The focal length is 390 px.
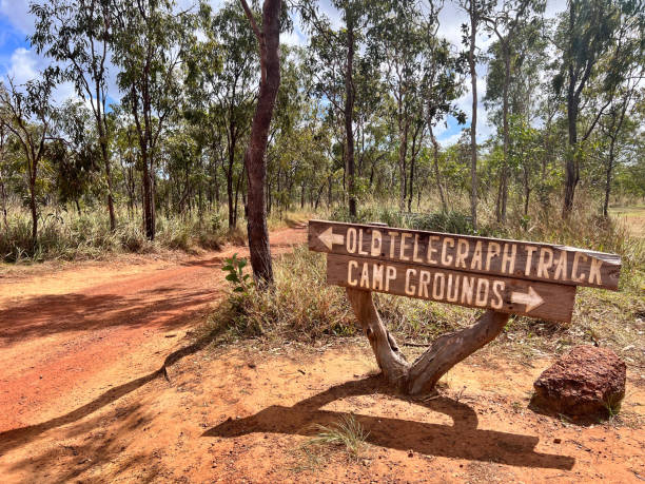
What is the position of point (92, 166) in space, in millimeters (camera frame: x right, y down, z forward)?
(-5658, -1864, 9602)

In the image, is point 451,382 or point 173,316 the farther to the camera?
point 173,316

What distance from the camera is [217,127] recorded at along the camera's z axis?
16875 millimetres

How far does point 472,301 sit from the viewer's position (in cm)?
265

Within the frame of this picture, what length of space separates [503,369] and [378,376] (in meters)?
1.17

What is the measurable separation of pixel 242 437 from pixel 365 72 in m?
14.8

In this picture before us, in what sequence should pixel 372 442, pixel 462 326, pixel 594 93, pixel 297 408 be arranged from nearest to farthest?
1. pixel 372 442
2. pixel 297 408
3. pixel 462 326
4. pixel 594 93

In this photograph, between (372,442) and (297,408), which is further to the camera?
(297,408)

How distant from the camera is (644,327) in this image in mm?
4352

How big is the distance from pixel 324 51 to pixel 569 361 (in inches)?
548

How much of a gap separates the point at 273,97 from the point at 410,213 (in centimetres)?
629

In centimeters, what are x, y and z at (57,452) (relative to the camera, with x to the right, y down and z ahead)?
(-192, 153, 283)

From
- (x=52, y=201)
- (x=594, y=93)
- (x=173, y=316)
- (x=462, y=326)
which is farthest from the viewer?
(x=594, y=93)

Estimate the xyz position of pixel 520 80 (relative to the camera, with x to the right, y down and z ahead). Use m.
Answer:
(10.82, -8.83, 21.39)

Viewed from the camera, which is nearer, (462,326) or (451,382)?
(451,382)

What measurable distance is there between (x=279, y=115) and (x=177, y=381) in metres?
13.5

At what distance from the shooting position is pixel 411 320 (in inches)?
179

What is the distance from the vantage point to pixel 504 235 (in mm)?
7820

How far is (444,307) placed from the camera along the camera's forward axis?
4887 mm

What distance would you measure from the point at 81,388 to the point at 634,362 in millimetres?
5258

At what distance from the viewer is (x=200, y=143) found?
15.0 m

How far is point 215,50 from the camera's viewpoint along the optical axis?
12.9 m

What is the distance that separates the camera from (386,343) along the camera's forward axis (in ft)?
10.6
